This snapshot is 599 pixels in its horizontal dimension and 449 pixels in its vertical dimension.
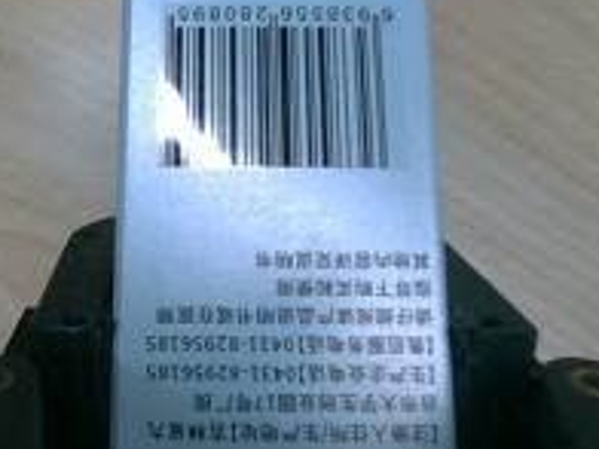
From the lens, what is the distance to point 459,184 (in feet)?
0.638

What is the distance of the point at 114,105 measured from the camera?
0.582 ft

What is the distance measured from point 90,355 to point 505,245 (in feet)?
0.484

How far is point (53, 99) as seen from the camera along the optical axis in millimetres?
174

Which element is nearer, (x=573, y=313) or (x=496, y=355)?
(x=496, y=355)

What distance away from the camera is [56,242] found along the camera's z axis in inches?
6.63

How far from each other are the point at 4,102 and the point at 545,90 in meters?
0.153

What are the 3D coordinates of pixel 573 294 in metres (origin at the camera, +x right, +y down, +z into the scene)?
(0.074, 0.019, 0.196)

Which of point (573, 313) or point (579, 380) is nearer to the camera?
point (579, 380)

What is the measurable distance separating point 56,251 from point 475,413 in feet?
0.406

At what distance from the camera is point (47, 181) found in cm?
17.0

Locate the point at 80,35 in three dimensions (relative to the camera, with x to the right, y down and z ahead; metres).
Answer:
(-0.061, -0.053, 0.178)

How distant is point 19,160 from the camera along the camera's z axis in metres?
0.169

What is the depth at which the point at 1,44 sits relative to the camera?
0.568ft

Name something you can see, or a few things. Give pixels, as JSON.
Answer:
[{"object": "glossy silvery card box", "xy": [270, 239]}]

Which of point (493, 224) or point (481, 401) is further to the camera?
point (493, 224)

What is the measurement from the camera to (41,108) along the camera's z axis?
0.567 feet

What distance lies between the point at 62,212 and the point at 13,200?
0.044 feet
